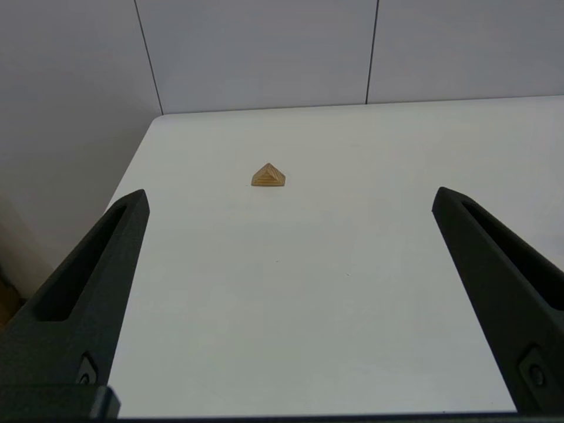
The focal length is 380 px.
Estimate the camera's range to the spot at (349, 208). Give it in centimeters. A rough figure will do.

50

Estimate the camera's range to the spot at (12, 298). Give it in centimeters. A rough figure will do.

116

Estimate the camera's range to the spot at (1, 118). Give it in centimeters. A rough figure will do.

75

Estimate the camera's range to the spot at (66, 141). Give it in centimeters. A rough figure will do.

78

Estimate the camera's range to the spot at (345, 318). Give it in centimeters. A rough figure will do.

37

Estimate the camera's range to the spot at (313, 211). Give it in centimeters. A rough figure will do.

50

